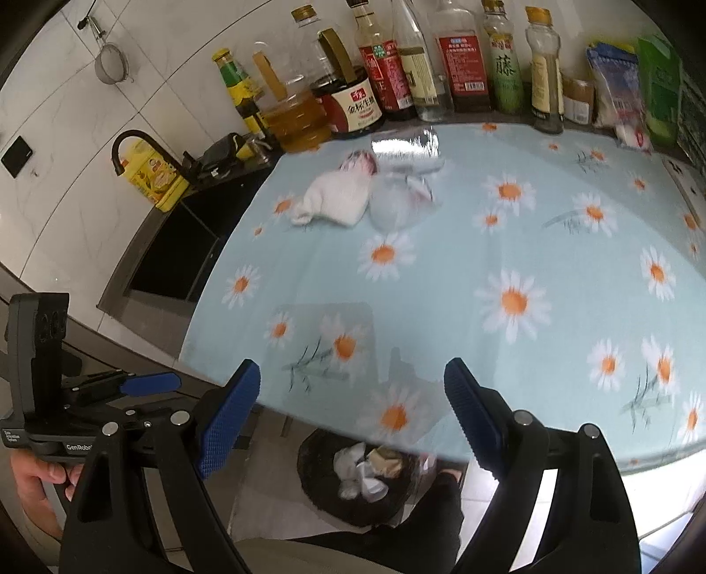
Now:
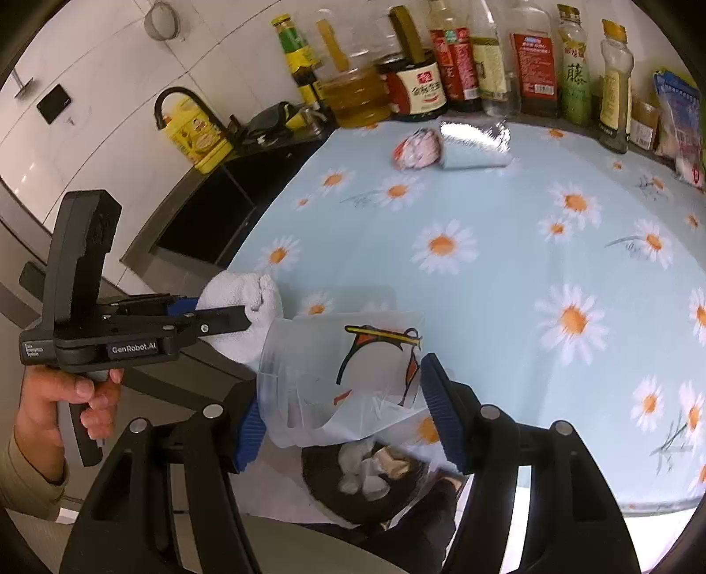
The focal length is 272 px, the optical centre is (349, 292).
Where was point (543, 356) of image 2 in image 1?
[488, 339]
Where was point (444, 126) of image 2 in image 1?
[375, 145]
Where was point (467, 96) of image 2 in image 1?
[400, 105]
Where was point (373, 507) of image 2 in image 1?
[376, 509]
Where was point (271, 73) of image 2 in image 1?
[217, 107]
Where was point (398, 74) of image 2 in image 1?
[333, 95]
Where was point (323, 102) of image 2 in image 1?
[267, 131]
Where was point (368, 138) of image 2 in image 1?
[312, 161]
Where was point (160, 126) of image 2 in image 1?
[118, 171]
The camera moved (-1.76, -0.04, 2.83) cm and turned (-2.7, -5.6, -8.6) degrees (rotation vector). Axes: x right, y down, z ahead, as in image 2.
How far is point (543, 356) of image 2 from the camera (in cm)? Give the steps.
In image 1: (488, 339)
Lens distortion: too large to triangulate
Estimated depth ~ 15.1 cm
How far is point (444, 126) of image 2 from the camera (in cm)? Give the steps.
In image 1: (375, 145)
Lens distortion: too large to triangulate
Estimated depth ~ 22.5 cm
